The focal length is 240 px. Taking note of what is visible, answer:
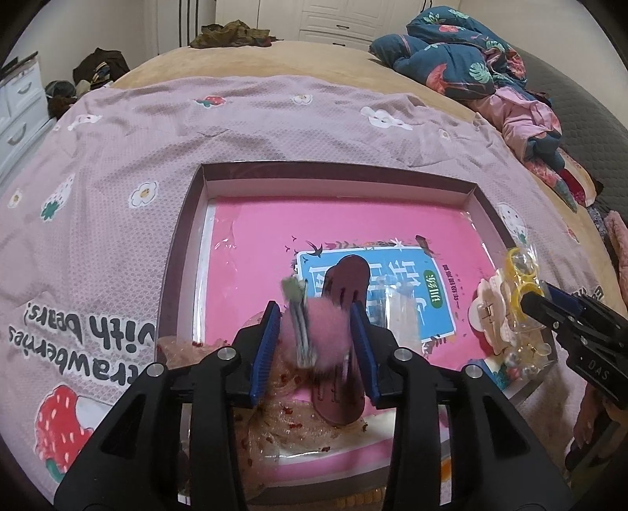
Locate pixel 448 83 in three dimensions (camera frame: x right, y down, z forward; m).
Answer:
(0.545, -0.675, 0.689)

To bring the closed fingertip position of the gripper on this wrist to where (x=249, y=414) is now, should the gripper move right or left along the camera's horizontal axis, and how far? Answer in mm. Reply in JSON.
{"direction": "left", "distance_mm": 31}

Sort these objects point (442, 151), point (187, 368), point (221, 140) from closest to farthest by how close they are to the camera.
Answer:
point (187, 368) → point (221, 140) → point (442, 151)

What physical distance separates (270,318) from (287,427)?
0.06 metres

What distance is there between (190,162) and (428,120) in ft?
1.43

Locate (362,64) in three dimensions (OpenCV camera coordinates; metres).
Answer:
(0.199, -0.757, 0.757)

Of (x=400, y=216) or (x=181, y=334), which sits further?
(x=400, y=216)

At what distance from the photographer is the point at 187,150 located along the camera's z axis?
0.22m

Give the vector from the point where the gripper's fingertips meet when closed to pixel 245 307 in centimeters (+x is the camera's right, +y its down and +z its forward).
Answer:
(-4.5, 0.3, 2.4)

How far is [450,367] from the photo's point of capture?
14.8 centimetres

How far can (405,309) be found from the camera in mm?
156

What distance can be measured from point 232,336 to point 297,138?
220mm

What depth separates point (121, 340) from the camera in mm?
116

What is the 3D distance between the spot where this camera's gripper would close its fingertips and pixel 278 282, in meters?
0.05

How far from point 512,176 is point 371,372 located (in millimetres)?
523

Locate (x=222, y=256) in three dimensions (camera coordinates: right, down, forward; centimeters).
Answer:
(-6.9, 0.4, 17.4)

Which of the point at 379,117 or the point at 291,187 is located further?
the point at 379,117

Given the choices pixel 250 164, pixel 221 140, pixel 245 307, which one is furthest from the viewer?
pixel 221 140

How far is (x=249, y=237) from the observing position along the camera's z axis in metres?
0.19

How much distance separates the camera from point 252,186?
20.1cm

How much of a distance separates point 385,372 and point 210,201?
191 mm

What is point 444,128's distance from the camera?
15.68 inches

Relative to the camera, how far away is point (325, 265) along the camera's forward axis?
18.1 centimetres

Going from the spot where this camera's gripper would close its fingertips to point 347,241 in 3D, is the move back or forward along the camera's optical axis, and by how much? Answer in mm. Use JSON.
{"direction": "forward", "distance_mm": 68}

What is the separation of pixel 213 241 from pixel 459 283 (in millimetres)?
217

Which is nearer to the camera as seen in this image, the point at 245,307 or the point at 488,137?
the point at 245,307

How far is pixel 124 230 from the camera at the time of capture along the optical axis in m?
0.16
